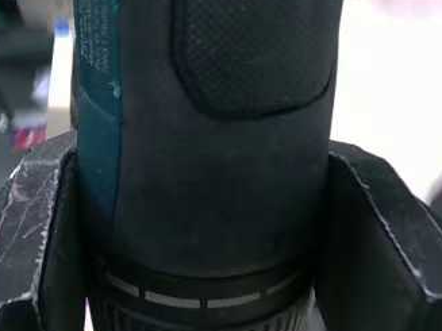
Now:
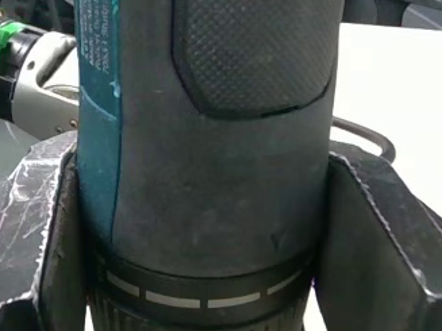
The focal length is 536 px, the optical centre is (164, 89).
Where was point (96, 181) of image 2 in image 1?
on the gripper
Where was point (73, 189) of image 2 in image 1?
on the gripper
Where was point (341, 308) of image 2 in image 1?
on the gripper
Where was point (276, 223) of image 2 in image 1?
on the gripper
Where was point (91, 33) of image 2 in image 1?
on the gripper
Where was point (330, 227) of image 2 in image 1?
on the gripper
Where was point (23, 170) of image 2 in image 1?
on the gripper
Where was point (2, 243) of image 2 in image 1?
on the gripper
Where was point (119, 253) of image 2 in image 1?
on the gripper
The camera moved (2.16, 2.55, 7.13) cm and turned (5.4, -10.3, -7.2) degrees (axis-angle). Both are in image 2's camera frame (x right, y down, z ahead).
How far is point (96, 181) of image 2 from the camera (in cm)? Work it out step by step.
Match in image 1: it moves with the camera, so can't triangulate
Estimated depth ≈ 7.3 cm
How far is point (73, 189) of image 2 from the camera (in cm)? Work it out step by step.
Match in image 1: it moves with the camera, so can't triangulate
Estimated depth ≈ 7.6 cm
